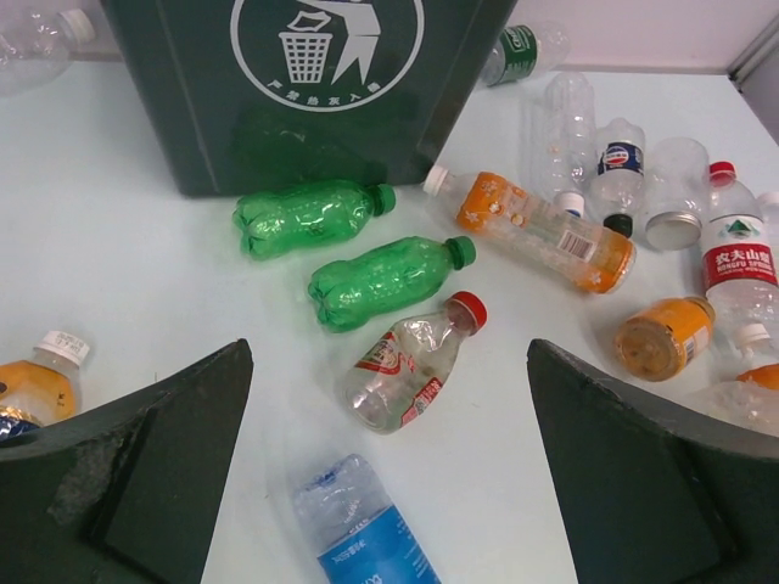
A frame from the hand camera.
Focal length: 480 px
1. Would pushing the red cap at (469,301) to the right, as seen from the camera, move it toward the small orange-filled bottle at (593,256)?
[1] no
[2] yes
[2] yes
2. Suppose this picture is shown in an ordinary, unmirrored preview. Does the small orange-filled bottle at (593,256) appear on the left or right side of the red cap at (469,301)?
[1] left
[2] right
[2] right
